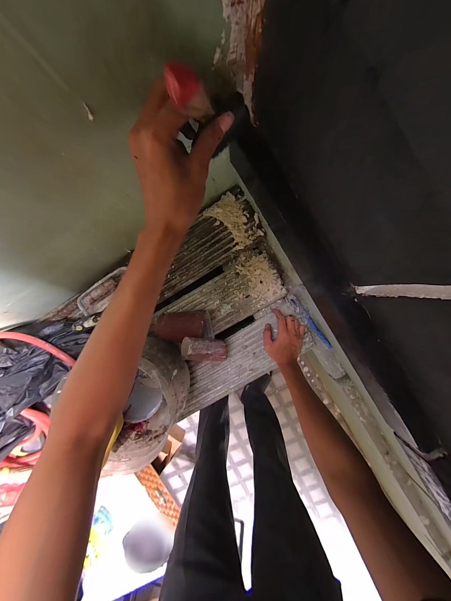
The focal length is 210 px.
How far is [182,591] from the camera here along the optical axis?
38.9cm

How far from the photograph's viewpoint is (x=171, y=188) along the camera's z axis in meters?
0.20

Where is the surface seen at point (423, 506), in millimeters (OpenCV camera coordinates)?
(586, 610, 627)

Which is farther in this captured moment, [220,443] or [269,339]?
[220,443]

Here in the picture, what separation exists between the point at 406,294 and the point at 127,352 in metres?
0.32

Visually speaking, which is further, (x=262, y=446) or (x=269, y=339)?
(x=262, y=446)

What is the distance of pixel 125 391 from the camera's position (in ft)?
0.83

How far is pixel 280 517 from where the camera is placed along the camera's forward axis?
0.53 meters

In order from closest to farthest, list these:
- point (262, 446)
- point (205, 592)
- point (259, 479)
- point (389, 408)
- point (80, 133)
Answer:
point (80, 133), point (389, 408), point (205, 592), point (259, 479), point (262, 446)

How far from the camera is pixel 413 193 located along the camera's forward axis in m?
0.20

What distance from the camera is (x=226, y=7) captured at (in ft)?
0.59

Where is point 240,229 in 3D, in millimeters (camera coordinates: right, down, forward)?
(39, -184, 548)

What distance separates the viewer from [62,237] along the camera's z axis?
351mm

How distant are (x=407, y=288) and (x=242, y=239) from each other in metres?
0.38

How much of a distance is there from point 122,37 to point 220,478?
32.76 inches

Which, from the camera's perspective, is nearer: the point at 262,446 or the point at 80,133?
the point at 80,133

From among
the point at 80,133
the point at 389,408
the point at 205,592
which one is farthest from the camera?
the point at 205,592

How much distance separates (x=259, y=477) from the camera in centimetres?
60.9

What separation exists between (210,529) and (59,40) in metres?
0.77

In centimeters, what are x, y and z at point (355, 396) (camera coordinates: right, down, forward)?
(37.7, 28.0, 61.6)

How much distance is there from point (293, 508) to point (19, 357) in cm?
76.7

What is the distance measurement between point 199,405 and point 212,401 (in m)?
0.04

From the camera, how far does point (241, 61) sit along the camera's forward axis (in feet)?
0.77
